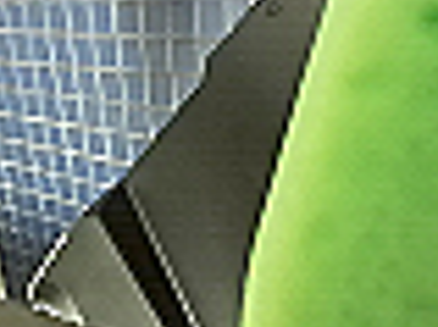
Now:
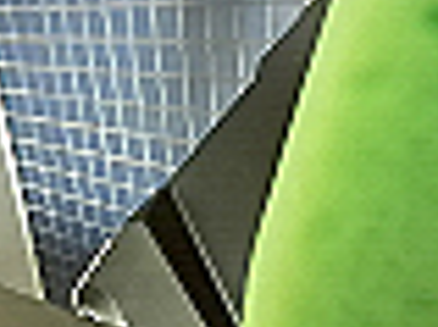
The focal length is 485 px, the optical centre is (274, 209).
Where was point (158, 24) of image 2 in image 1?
[118, 19]
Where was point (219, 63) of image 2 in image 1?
[179, 58]
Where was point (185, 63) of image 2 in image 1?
[146, 58]
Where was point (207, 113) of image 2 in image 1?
[168, 108]
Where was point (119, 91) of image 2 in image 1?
[80, 86]
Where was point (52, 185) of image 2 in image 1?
[13, 180]
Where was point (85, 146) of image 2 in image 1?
[46, 141]
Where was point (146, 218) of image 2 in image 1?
[102, 213]
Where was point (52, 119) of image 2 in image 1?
[13, 113]
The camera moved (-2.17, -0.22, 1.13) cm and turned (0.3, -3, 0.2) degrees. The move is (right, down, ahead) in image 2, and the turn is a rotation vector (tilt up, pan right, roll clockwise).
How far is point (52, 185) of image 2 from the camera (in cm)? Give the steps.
Match in image 1: (13, 180)
Lens distortion: small
Corrected for the turn = (13, 180) rotated by (-0.3, 3, -0.2) degrees = (45, 184)
Parallax in x = 45 − 52 = -7 px, too small to triangulate
Depth ≈ 104.2 cm
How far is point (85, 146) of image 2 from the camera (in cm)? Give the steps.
Match in image 1: (46, 141)
Lens distortion: small
Corrected for the turn = (46, 141) rotated by (-0.3, 3, -0.2) degrees = (76, 146)
Parallax in x = 76 − 85 = -9 px, too small to triangulate
Depth ≈ 93.8 cm
